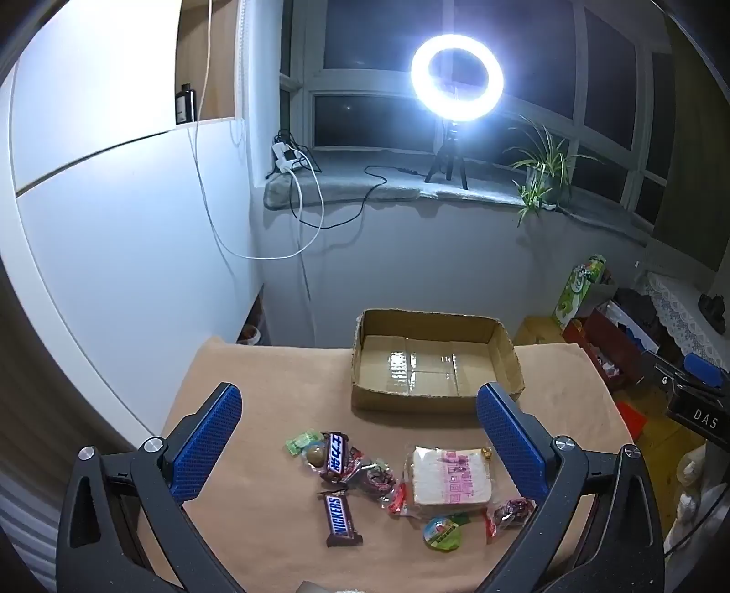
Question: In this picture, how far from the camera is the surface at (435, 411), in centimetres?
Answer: 37.7 centimetres

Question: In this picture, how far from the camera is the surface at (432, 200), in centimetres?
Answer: 71.5 centimetres

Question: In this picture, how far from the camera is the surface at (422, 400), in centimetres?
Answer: 34.9 centimetres

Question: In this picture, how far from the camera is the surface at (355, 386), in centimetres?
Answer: 35.6 centimetres

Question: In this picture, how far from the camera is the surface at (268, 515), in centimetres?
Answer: 25.4 centimetres

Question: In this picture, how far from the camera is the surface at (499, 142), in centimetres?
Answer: 121.7 centimetres

